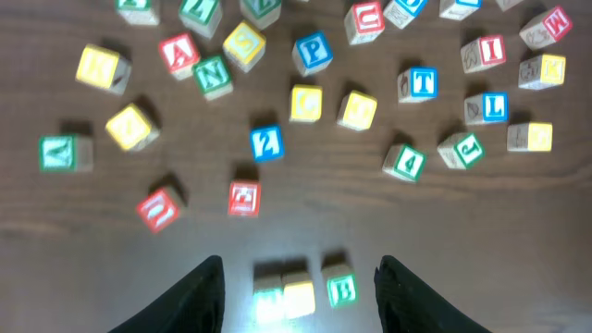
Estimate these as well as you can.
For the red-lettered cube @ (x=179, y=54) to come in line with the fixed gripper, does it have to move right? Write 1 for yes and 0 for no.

1

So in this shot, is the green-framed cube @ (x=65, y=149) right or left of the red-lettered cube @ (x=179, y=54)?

left

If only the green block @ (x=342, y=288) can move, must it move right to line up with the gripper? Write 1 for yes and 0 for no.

0

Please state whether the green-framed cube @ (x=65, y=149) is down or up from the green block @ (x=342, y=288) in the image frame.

up

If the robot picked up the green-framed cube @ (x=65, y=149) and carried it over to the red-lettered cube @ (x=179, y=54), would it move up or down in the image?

up

